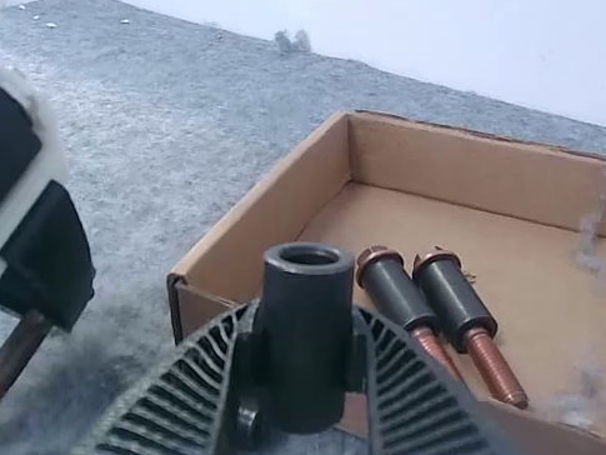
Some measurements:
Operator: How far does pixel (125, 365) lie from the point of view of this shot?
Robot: 209 mm, roughly.
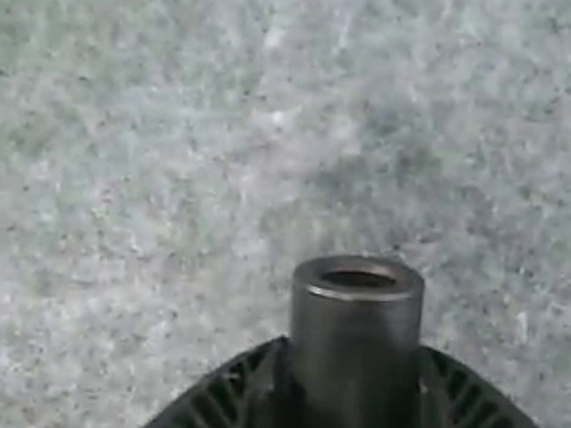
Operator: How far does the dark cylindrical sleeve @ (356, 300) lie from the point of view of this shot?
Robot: 113 mm, roughly.
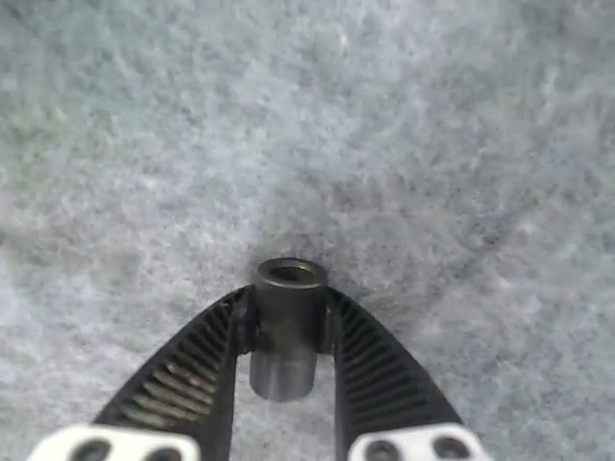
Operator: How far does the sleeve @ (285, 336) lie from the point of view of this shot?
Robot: 109 mm, roughly.
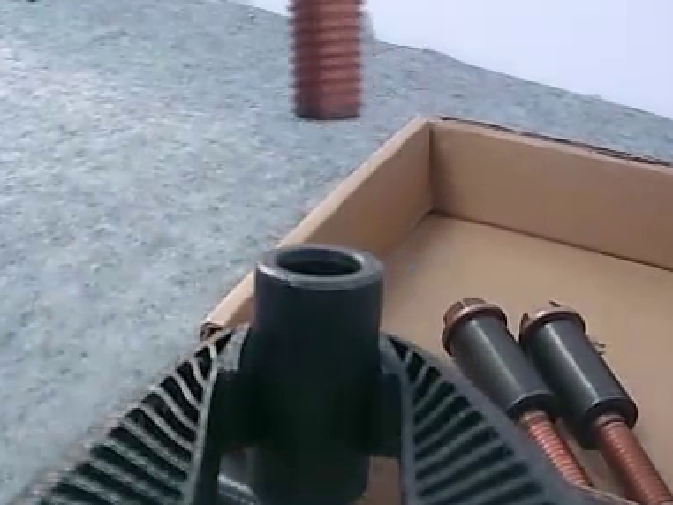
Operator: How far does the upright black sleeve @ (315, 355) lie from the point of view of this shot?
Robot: 116 mm, roughly.
